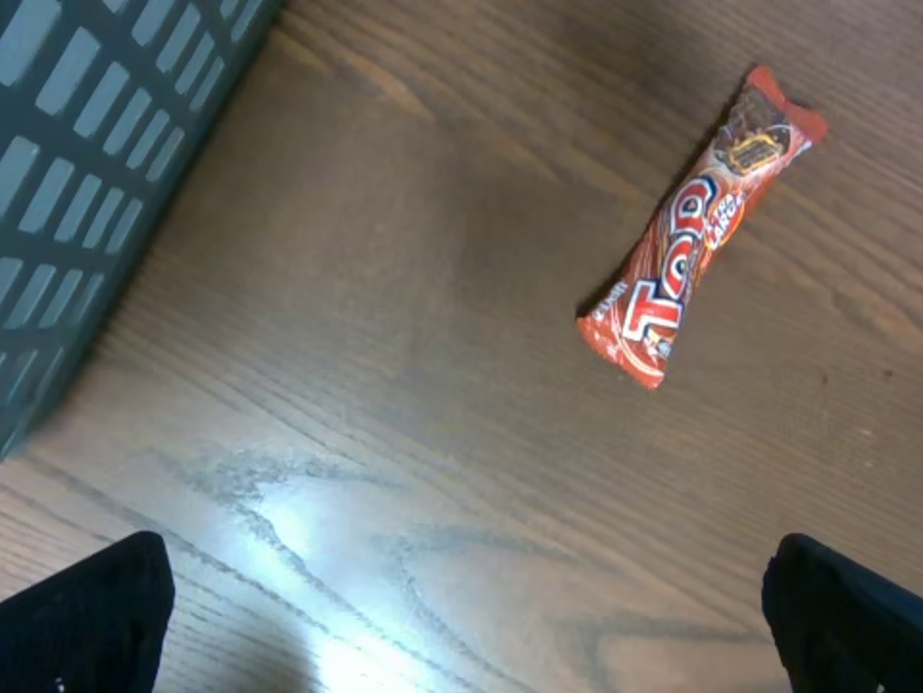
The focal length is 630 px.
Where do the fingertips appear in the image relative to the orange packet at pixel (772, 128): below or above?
below

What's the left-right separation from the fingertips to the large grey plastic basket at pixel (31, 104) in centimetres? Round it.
left: 12 centimetres

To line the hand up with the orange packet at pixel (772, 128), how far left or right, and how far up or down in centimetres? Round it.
right: 16 centimetres / up: 3 centimetres

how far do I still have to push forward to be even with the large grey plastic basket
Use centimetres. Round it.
about 12 centimetres

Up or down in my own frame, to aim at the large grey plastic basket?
up

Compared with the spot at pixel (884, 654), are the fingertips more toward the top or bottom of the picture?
top

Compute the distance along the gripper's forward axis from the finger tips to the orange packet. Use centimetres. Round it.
about 28 centimetres

